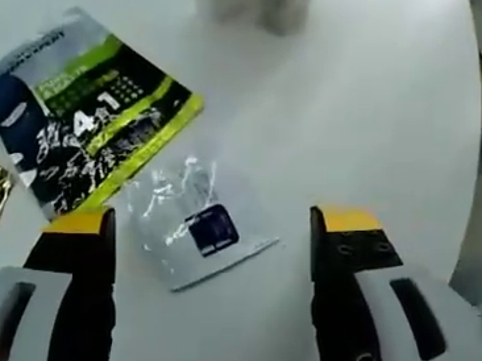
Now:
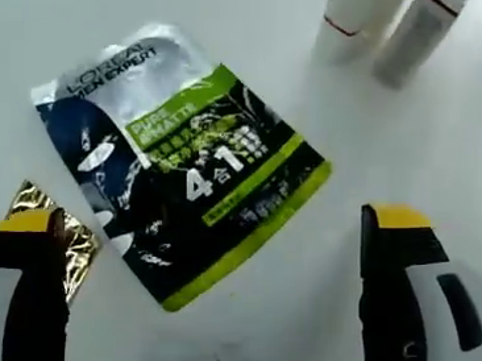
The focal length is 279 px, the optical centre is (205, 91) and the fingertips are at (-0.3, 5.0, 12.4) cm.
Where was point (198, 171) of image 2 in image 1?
[83, 112]
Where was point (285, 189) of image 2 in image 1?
[157, 120]
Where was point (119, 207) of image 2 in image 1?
[28, 149]
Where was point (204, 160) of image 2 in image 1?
[89, 103]
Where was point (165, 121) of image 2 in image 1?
[64, 80]
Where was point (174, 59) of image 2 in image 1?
[75, 37]
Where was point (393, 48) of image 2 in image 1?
out of view
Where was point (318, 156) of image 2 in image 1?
[186, 91]
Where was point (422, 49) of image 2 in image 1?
out of view
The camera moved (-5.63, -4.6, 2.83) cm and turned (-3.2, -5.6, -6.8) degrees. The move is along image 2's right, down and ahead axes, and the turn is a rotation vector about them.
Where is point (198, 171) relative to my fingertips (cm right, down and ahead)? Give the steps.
Same point in image 1: (83, 112)
Lens distortion: small
With the camera's turn undone = (83, 112) rotated by (3.2, 5.6, 6.8) degrees = (114, 83)
Shift in y = 83 - 171 = -88 px
Pixels from centre = 83 - 91 = -8 px
Depth = (focal length * move down - pixels from centre * move ahead) / shift = (279 * (-4.6) - (-8) * 2.83) / (-88) = (-1283.4 - (-22.64)) / (-88) = -1260.76 / (-88) = 14.3 cm
Right of the camera = (x - centre x) * depth / focal length = (198 - 205) * 14.3 / 279 = -0.4 cm
Down from the camera = (y - centre y) * depth / focal length = (171 - 91) * 14.3 / 279 = 4.1 cm
Offset = (right, down, depth) - fingertips = (-0.4, 4.1, 14.3) - (-0.3, 5.0, 12.4) = (-0.1, -0.9, 1.9) cm
Between the fingers? no
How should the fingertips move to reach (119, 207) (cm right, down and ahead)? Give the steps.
Same point in image 1: (28, 149)
Lens distortion: large, but it mostly cancels out here
With the camera's turn undone = (28, 149) rotated by (3.2, 5.6, 6.8) degrees = (61, 112)
Shift in y = 112 - 207 = -95 px
Pixels from centre = 112 - 91 = 21 px
Depth = (focal length * move down - pixels from centre * move ahead) / shift = (279 * (-4.6) - 21 * 2.83) / (-95) = (-1283.4 - 59.43) / (-95) = -1342.83 / (-95) = 14.1 cm
Right of the camera: about -4.8 cm
Down from the camera: about 6.5 cm
Offset = (right, down, depth) - fingertips = (-4.8, 6.5, 14.1) - (-0.3, 5.0, 12.4) = (-4.5, 1.5, 1.7) cm
Between the fingers? no
